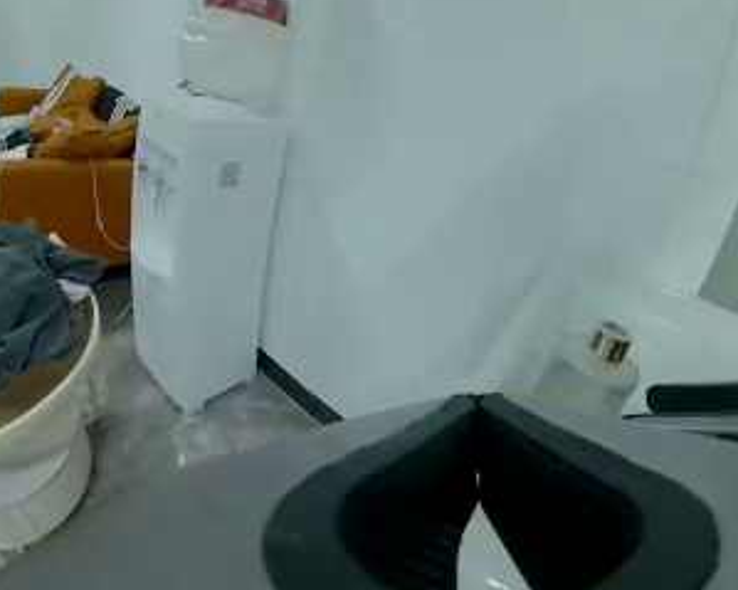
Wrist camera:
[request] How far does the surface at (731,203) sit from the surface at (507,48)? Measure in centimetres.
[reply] roughly 49.1 cm
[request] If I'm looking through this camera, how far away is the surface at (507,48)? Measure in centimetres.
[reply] About 55.5 cm from the camera.
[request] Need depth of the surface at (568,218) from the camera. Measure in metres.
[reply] It's 0.579 m away.
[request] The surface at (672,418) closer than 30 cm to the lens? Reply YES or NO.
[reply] YES
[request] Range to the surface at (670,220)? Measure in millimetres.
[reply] 471 mm, roughly.
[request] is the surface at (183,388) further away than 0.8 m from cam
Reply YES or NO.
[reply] YES
